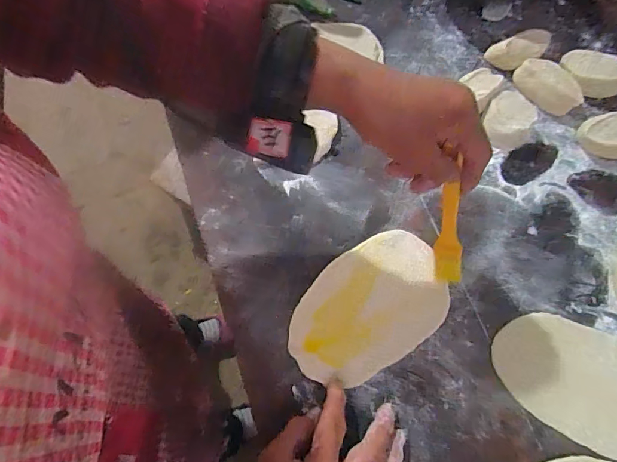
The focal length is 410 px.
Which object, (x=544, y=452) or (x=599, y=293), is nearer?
(x=544, y=452)

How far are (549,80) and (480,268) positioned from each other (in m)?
0.222

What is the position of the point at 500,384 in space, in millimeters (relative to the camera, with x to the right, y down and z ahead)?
(169, 136, 360)

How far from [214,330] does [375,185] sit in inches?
31.33

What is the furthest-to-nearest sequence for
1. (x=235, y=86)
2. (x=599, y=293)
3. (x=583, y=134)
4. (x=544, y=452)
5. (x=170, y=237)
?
(x=170, y=237), (x=583, y=134), (x=599, y=293), (x=544, y=452), (x=235, y=86)

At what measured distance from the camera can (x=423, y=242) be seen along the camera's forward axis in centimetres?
40.1

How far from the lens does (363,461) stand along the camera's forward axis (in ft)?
1.024

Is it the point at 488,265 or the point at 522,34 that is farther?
the point at 522,34

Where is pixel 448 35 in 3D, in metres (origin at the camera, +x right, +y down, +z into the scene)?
(0.167, -0.234, 0.491)

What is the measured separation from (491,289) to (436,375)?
9.6 cm

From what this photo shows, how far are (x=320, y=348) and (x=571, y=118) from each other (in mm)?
370

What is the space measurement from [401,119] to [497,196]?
194 millimetres

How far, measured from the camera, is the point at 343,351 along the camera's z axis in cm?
36.4

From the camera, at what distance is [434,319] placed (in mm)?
368

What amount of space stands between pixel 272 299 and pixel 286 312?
1.8 centimetres

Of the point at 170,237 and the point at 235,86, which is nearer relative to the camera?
the point at 235,86

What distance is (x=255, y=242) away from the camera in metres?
0.406

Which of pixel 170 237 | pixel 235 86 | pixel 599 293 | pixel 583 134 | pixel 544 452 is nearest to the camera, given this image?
pixel 235 86

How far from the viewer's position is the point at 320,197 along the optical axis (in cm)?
42.6

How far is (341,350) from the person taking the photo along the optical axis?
365mm

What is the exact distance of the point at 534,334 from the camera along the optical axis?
372 millimetres

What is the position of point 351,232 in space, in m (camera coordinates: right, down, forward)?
(0.043, 0.001, 0.410)

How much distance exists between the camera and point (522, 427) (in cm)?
34.8
